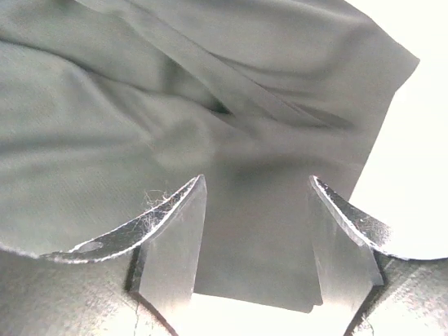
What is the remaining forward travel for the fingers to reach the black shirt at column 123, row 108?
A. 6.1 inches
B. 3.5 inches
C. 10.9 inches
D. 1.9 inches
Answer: D
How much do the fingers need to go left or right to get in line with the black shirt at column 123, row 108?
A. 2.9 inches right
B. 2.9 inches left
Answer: B
